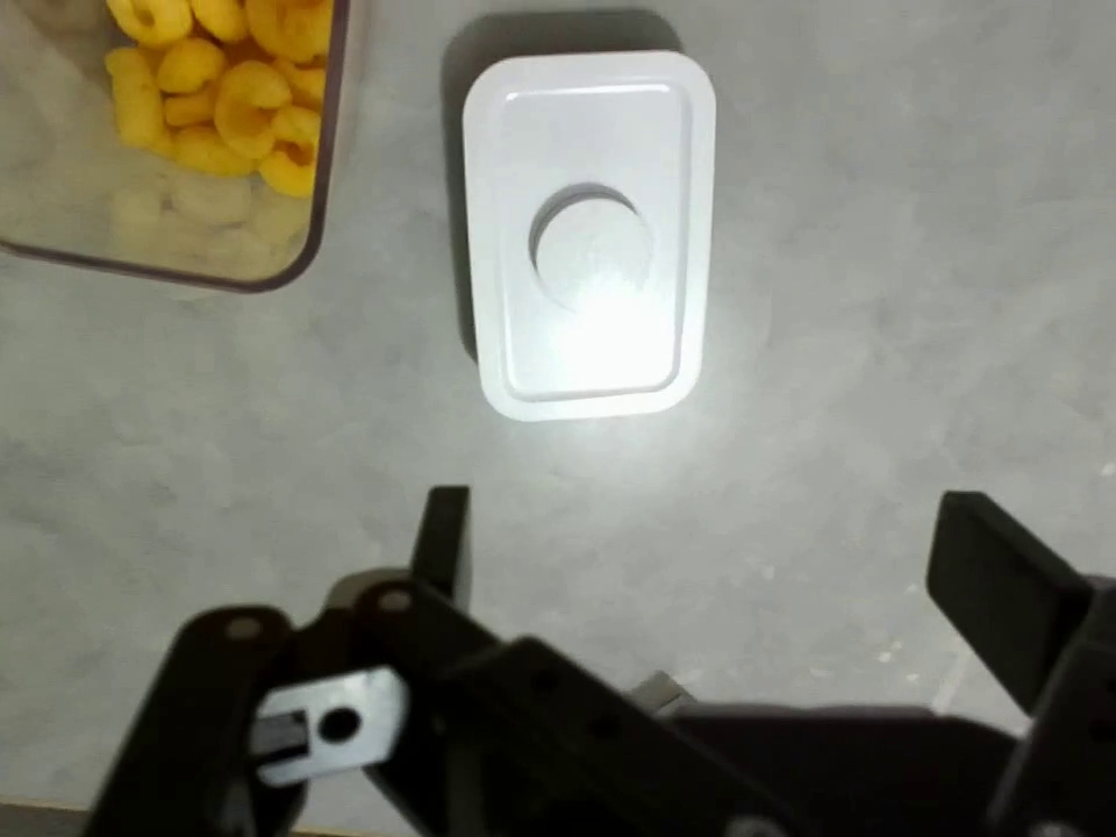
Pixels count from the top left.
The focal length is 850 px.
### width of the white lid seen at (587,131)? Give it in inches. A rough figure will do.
The white lid seen at (587,131): about 4 in.

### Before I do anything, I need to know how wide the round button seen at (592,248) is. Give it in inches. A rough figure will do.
It's about 2 in across.

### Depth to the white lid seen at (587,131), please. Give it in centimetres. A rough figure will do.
Somewhere near 38 cm.

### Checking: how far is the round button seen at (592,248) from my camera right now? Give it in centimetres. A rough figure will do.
40 cm from the camera.

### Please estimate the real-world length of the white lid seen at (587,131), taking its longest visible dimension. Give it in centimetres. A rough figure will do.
Approximately 17 cm.

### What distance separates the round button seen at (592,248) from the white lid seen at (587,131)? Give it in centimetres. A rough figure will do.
It comes to 5 cm.

